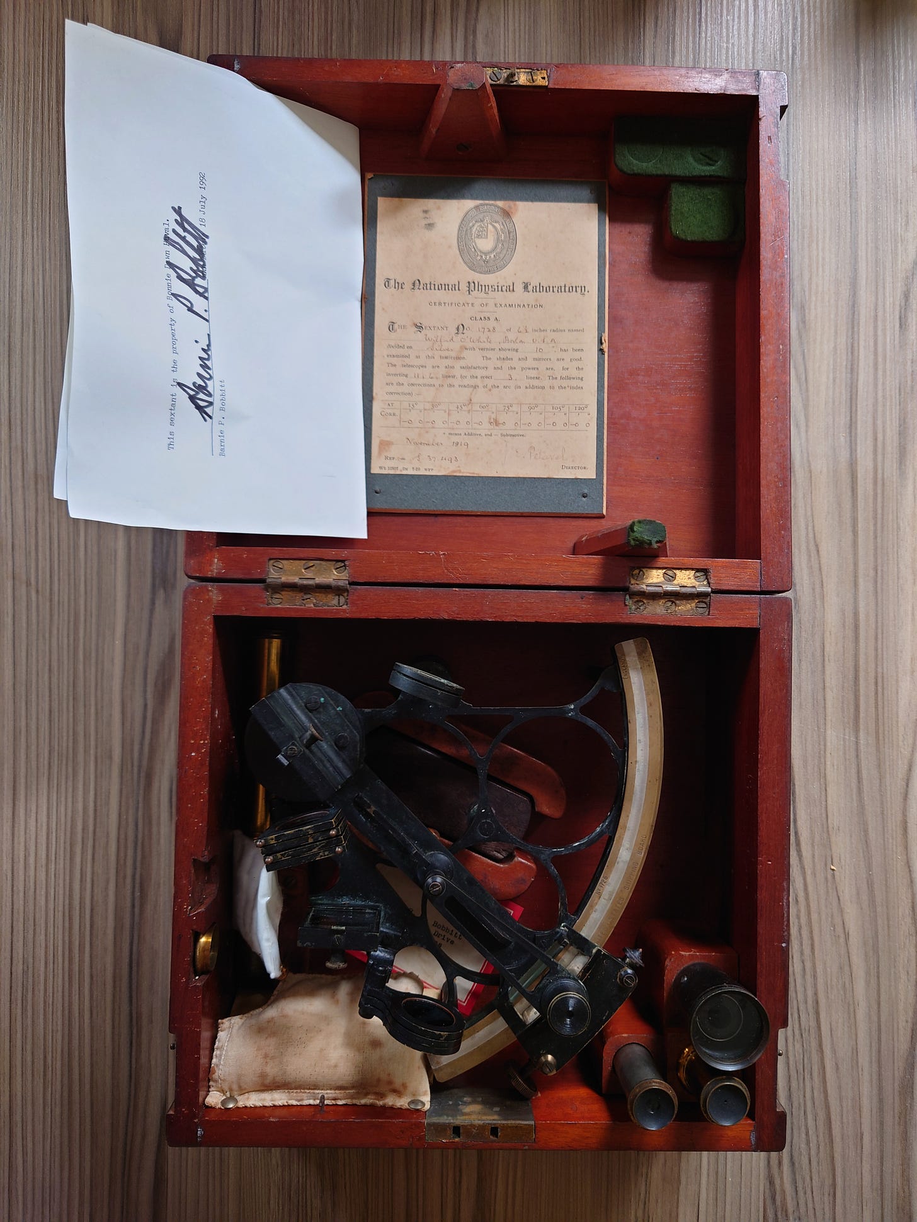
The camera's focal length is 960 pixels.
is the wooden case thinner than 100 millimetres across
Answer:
No.
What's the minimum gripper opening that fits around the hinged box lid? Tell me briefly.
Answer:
The hinged box lid has a width of 259 millimetres.
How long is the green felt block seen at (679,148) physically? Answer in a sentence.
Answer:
The span of the green felt block seen at (679,148) along its longest direction is 62 millimetres.
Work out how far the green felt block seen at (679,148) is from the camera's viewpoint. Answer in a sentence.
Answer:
The estimated depth of the green felt block seen at (679,148) from the camera is 461 millimetres.
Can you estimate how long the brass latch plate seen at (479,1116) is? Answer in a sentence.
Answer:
In real life, the brass latch plate seen at (479,1116) is about 47 millimetres long.
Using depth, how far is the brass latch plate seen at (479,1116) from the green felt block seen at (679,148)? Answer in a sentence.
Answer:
distance from the brass latch plate seen at (479,1116) to the green felt block seen at (679,148) is roughly 458 millimetres
